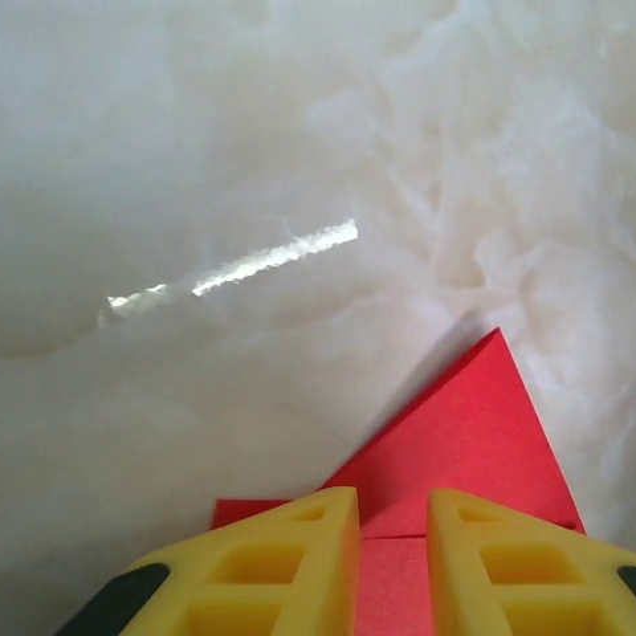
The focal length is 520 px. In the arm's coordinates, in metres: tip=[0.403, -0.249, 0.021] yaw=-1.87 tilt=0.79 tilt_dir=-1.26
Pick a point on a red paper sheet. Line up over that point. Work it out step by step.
Red paper sheet: pixel (465, 424)
Spot straight below the gripper: (370, 502)
Error right in the picture ~ 0.023 m
Error up in the picture ~ 0.012 m
Picture right, in the arm's axes = (cos(yaw), sin(yaw)) = (cos(-1.87), sin(-1.87)) = (-0.295, -0.956)
Picture up, in the arm's axes = (-sin(yaw), cos(yaw)) = (0.956, -0.295)
Move = error right * picture right + error up * picture up = 0.023 * (-0.295, -0.956) + 0.012 * (0.956, -0.295) = (0.005, -0.026) m
Target = tip + move = (0.403, -0.249) + (0.005, -0.026) = (0.408, -0.275) m
Distance to move = sqrt(0.005**2 + (-0.026)**2) = 0.026 m
Lined up already (within 0.02 m)? 0.026 >= 0.02, so no
